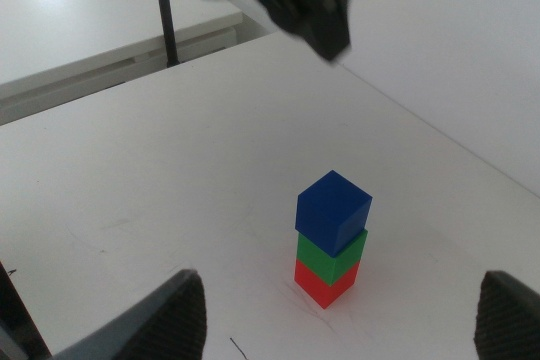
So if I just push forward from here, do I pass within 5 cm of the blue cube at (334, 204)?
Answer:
No.
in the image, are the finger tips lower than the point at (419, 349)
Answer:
No.
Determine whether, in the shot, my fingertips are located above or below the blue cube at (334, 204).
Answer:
Below.
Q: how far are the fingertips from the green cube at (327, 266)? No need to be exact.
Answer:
Around 32 cm.
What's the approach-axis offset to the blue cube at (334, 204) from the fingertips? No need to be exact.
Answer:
Around 27 cm.
